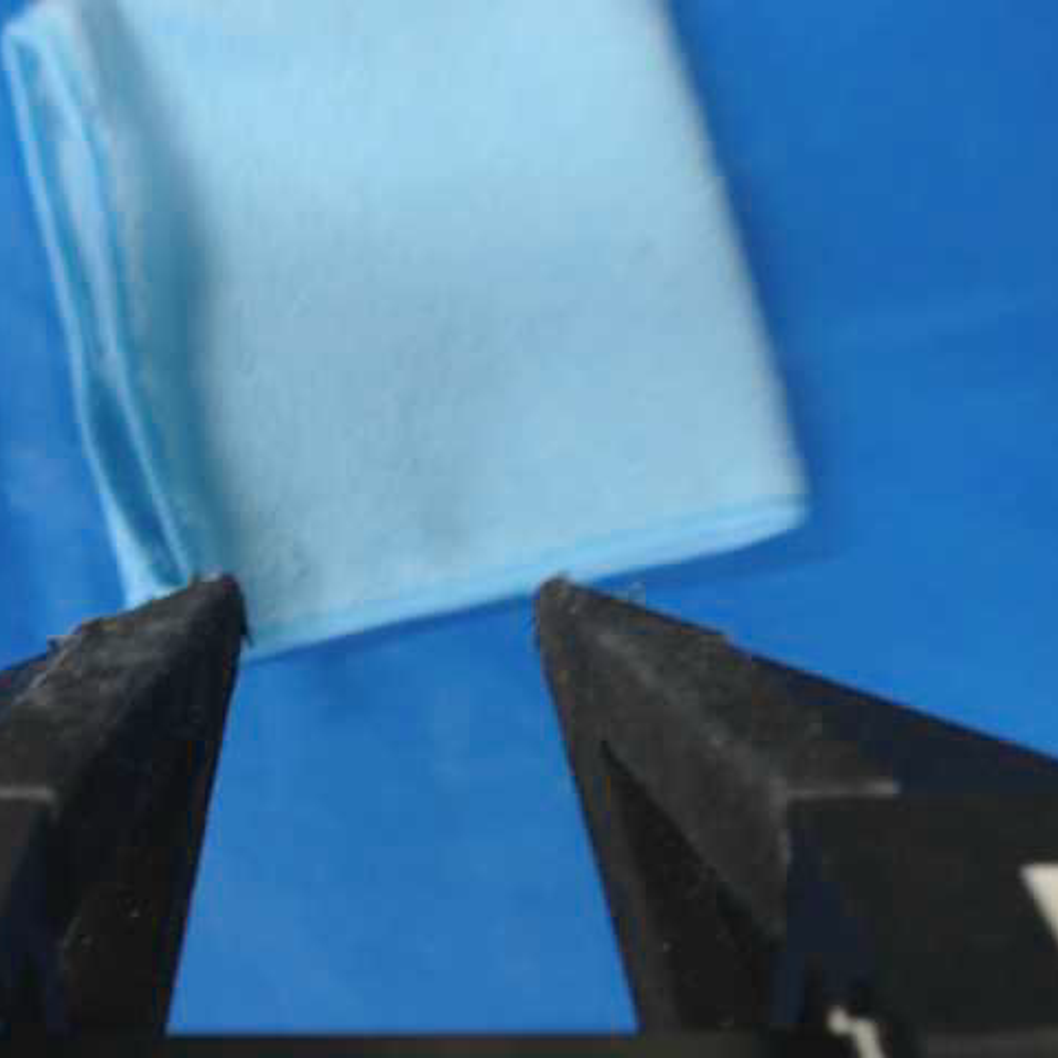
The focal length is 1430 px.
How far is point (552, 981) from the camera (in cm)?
29.8
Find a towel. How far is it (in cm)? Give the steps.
Location: (415, 331)
Endpoints: (69, 345), (723, 199)
Size in the image = √((723 − 69)² + (345 − 199)²) = 670 px
Actual size ≈ 14.9 cm
Depth = focal length × actual size / size in the image = 1430 × 14.9 / 670 = 31.8 cm
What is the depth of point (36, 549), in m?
0.319
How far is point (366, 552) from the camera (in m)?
0.308
